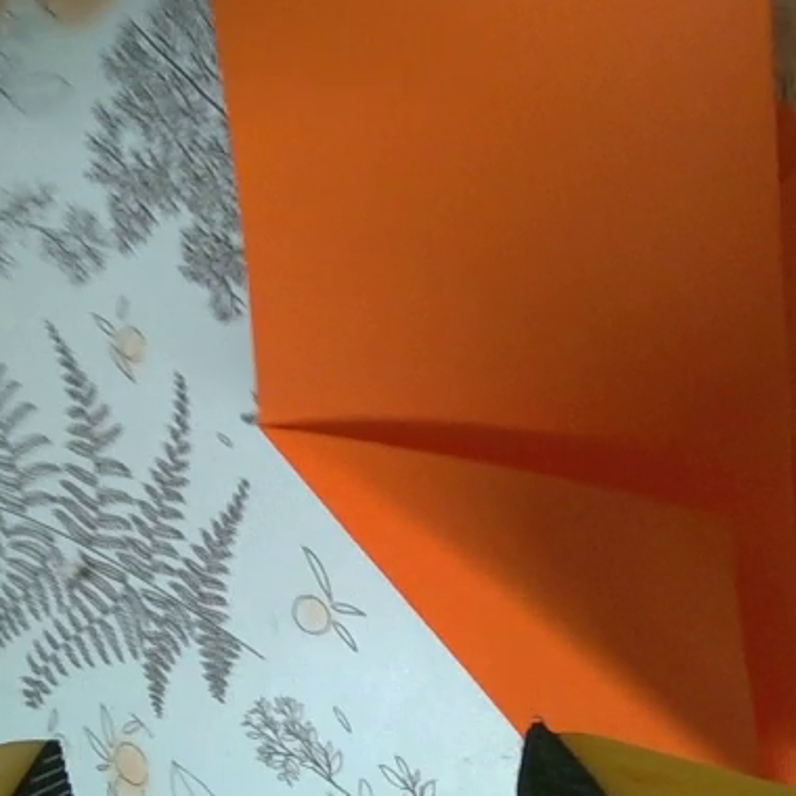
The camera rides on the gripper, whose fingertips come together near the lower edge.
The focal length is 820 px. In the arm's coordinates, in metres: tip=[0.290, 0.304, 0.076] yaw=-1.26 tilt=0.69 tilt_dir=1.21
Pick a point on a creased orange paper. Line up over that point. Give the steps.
Creased orange paper: at (537, 241)
Spot straight below the gripper: (484, 650)
Error right in the picture ~ 0.011 m
Error up in the picture ~ 0.069 m
Picture right, in the arm's axes = (cos(yaw), sin(yaw)) = (cos(-1.26), sin(-1.26)) = (0.306, -0.952)
Picture up, in the arm's axes = (-sin(yaw), cos(yaw)) = (0.952, 0.306)
Move = error right * picture right + error up * picture up = 0.011 * (0.306, -0.952) + 0.069 * (0.952, 0.306) = (0.069, 0.011) m
Target = tip + move = (0.290, 0.304) + (0.069, 0.011) = (0.359, 0.315) m
Length of the move = sqrt(0.069**2 + 0.011**2) = 0.070 m
Lined up to begin with (within 0.02 m)? 0.070 >= 0.02, so no
